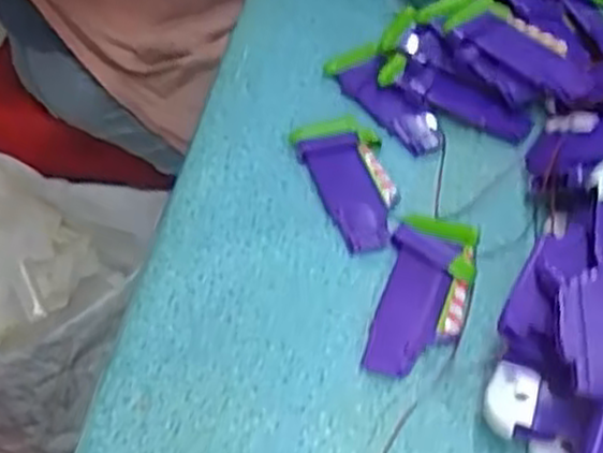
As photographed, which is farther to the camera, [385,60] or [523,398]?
[385,60]

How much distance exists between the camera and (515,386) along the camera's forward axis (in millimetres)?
332

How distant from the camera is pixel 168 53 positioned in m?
0.77

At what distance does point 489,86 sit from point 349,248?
5.19 inches

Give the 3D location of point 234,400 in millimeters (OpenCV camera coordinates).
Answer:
(-29, 75, 359)

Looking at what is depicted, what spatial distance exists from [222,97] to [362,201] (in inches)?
4.73

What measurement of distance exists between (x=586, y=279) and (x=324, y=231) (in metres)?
0.14

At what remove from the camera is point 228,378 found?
0.36 metres

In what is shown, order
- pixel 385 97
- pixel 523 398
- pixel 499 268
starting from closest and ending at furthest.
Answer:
pixel 523 398, pixel 499 268, pixel 385 97

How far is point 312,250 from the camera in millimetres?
412

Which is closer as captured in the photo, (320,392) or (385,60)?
(320,392)

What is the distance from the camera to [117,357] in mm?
375

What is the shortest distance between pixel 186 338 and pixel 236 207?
8.5 cm

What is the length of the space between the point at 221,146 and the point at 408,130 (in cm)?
10.3

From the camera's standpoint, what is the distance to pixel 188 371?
366 millimetres

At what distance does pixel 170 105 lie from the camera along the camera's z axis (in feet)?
2.58

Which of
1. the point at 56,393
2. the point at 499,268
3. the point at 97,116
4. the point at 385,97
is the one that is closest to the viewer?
the point at 499,268

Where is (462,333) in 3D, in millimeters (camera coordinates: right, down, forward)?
(72, 48, 378)

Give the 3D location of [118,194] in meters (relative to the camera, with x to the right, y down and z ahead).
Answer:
(-0.191, -0.033, 0.873)

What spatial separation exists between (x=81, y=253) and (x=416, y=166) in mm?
567

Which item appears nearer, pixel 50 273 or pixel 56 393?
pixel 56 393

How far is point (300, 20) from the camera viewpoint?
21.55 inches

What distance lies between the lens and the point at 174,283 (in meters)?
0.40
